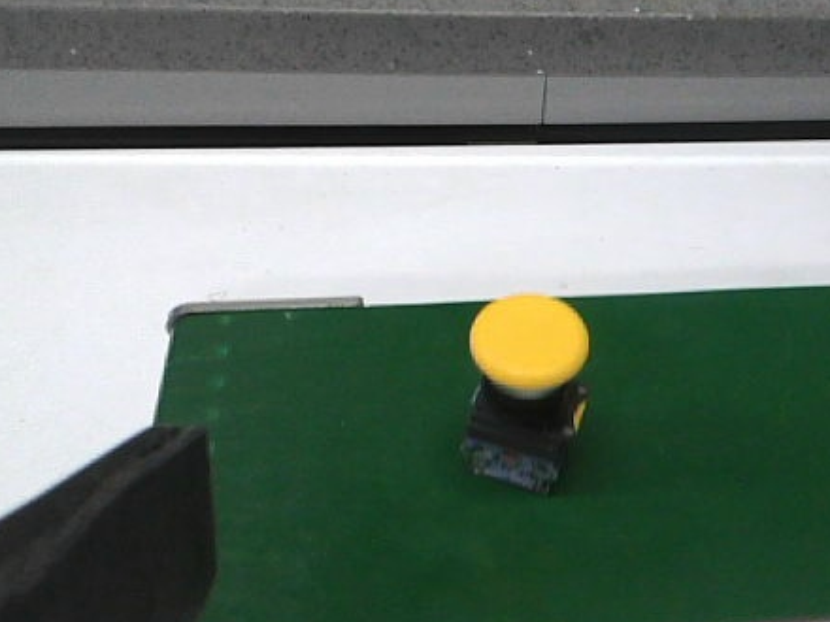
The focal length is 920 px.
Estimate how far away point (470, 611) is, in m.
0.311
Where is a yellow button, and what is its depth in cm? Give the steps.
Position in the image: (527, 338)
Edge pixels: (470, 343), (587, 343)
Size in pixels = 587 - 470 = 117 px
Actual size ≈ 3.8 cm
Depth = focal length * actual size / size in pixels = 920 * 3.8 / 117 = 29.9 cm
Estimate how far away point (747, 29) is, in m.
0.519
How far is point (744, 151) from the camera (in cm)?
58.2
